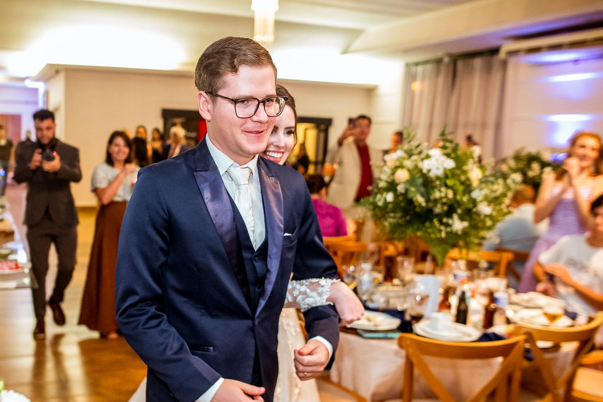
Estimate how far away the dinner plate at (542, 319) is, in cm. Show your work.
Edges: (513, 317), (573, 321)
True size ~ 28.8 cm
Size in pixels = sqrt((573 - 513)**2 + (321 - 317)**2) = 60 px
Focal length ~ 620 px
Depth = focal length * true size / size in pixels = 620 * 28.8 / 60 = 297.6 cm
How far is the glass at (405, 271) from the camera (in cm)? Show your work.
Edges: (405, 255), (405, 284)
True size ~ 16.9 cm
Size in pixels = 284 - 255 = 29 px
Depth = focal length * true size / size in pixels = 620 * 16.9 / 29 = 361.3 cm
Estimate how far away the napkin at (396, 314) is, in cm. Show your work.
Edges: (380, 308), (410, 332)
True size ~ 17.8 cm
Size in pixels = sqrt((410 - 380)**2 + (332 - 308)**2) = 38 px
Depth = focal length * true size / size in pixels = 620 * 17.8 / 38 = 290.4 cm
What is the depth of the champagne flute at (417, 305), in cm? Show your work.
Edges: (420, 291), (416, 322)
True size ~ 14.1 cm
Size in pixels = sqrt((420 - 416)**2 + (322 - 291)**2) = 31 px
Depth = focal length * true size / size in pixels = 620 * 14.1 / 31 = 282.0 cm
